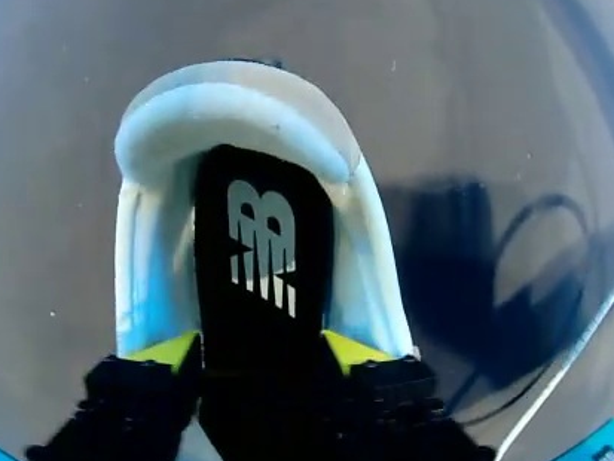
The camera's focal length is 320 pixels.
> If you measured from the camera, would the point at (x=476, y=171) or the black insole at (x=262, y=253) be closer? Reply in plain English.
Of the point at (x=476, y=171) and the black insole at (x=262, y=253), the shallower in depth is the black insole at (x=262, y=253).
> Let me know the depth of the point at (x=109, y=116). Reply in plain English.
Seen from the camera, the point at (x=109, y=116) lies at a depth of 15.4 centimetres.
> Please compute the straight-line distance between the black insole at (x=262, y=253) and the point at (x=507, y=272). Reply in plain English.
As the crow flies, the black insole at (x=262, y=253) to the point at (x=507, y=272) is 17.5 centimetres.
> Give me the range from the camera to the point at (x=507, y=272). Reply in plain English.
From the lens, the point at (x=507, y=272) is about 18.8 centimetres away.
